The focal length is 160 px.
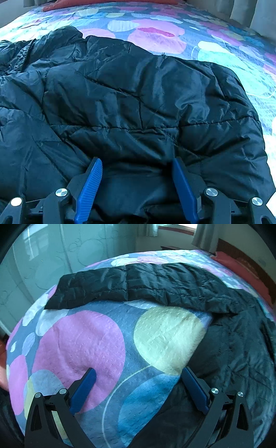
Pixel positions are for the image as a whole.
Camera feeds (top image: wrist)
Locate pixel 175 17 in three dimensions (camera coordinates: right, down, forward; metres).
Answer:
(0.141, -0.358, 0.521)

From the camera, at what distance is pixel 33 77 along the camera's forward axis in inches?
6.00

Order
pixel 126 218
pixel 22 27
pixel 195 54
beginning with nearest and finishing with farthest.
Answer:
pixel 126 218, pixel 195 54, pixel 22 27

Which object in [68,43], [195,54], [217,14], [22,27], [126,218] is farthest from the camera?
[217,14]

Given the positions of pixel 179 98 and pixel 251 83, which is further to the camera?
pixel 251 83

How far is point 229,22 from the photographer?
2.173 ft

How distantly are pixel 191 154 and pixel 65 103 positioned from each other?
11.0 cm

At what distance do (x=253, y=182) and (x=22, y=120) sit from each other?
0.186 meters

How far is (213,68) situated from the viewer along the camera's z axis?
158 millimetres

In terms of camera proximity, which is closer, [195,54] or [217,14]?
[195,54]

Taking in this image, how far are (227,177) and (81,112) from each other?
12.1cm

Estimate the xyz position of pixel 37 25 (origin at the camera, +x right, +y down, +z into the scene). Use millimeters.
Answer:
(-386, -344, 471)

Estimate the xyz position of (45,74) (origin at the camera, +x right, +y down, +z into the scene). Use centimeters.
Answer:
(-10.1, -4.3, 15.5)

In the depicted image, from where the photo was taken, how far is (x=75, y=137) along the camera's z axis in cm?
11.5

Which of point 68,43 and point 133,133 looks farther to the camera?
point 68,43

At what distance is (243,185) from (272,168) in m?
0.065

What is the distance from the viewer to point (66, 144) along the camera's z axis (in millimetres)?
114

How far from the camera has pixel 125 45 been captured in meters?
0.201

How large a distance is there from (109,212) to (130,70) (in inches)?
4.70

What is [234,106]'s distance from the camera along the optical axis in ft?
0.416

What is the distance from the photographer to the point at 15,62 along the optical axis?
0.183 metres

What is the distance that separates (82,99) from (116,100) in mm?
29

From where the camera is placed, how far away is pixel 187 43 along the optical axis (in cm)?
30.3
